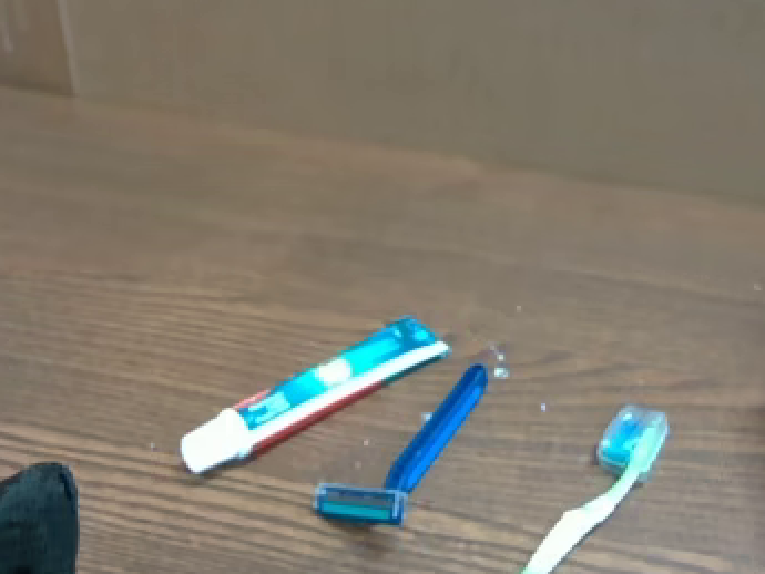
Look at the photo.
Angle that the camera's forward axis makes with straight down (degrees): 56 deg
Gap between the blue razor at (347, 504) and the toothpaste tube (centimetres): 2 cm
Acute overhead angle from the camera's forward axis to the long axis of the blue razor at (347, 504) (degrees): 41 deg
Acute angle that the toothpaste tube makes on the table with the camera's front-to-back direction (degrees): 45 deg
